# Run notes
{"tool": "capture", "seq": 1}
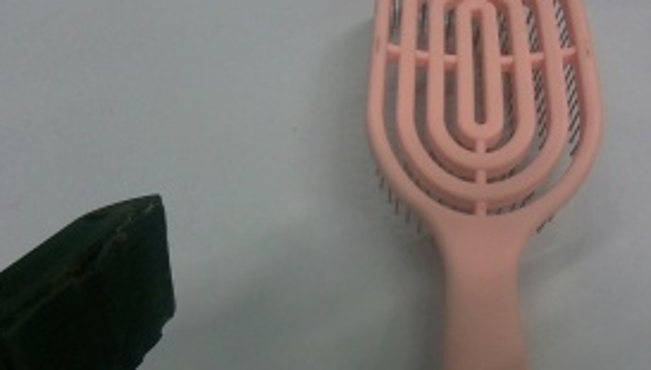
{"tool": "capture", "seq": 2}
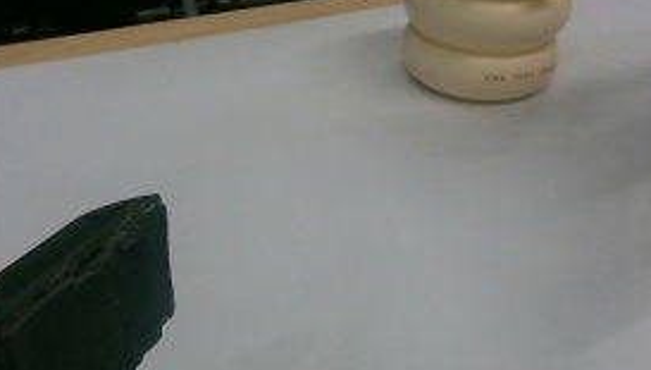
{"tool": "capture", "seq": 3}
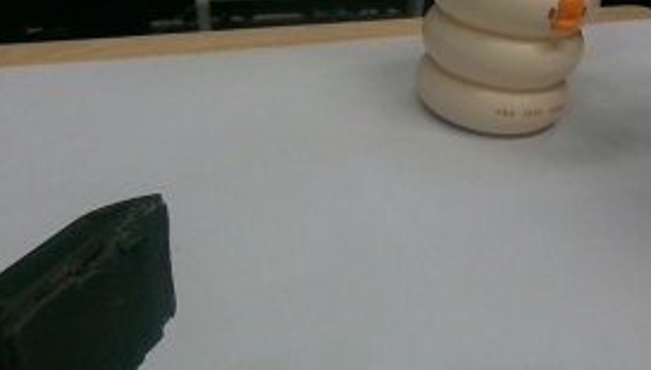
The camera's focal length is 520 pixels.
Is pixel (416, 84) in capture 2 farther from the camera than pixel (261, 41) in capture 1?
yes
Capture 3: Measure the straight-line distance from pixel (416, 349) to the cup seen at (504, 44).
0.184 m
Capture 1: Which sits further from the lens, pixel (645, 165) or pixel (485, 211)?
pixel (645, 165)
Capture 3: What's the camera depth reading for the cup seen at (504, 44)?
0.288 m
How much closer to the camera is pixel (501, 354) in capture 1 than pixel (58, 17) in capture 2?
1.507 m
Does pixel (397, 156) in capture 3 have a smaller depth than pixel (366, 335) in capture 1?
no
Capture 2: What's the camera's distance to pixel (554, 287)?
0.202 m
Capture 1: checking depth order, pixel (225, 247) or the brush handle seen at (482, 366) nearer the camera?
the brush handle seen at (482, 366)
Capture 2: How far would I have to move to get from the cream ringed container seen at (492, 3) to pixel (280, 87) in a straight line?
0.141 m
